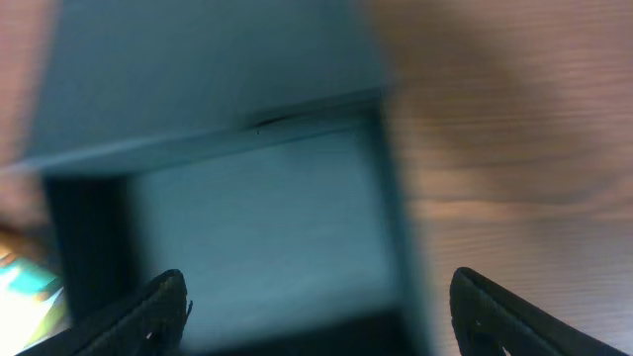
Between point (87, 328) and point (367, 328), the one closer to the camera is point (87, 328).
In camera coordinates, point (488, 21) has a depth of 26 centimetres.
Out of point (584, 200) and point (81, 212), the one further from the camera is point (584, 200).
Point (542, 151) lies at roughly 26 centimetres from the camera.
Seen from the camera, point (174, 226) lies at a depth of 24 centimetres.
Point (584, 200) and point (81, 212) sit about 39 centimetres from each other.
